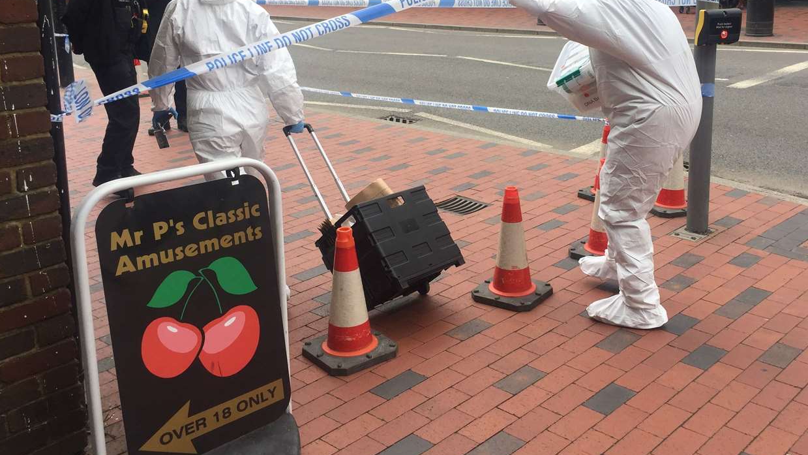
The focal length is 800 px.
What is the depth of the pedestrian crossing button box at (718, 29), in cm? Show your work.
Edges: (696, 27), (741, 26)
True size ~ 27.8 cm
Size in the image = sqrt((741 - 696)**2 + (27 - 26)**2) = 45 px
Depth = focal length * true size / size in the image = 800 * 27.8 / 45 = 494.2 cm
